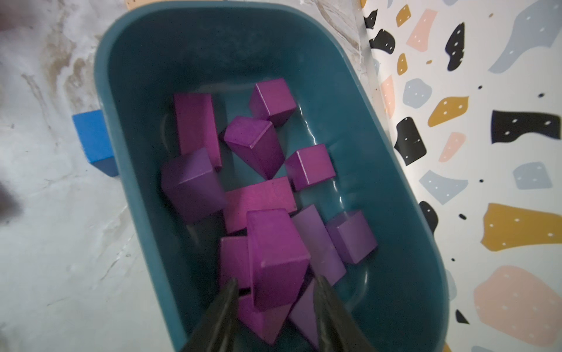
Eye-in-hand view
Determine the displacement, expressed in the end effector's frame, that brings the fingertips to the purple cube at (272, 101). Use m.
Left 0.005 m, up 0.065 m, forward 0.109 m.
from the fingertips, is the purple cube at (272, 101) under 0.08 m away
No.
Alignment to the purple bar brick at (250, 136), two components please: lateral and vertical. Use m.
Left 0.022 m, up 0.044 m.
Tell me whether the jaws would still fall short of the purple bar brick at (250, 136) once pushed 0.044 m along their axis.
Yes.
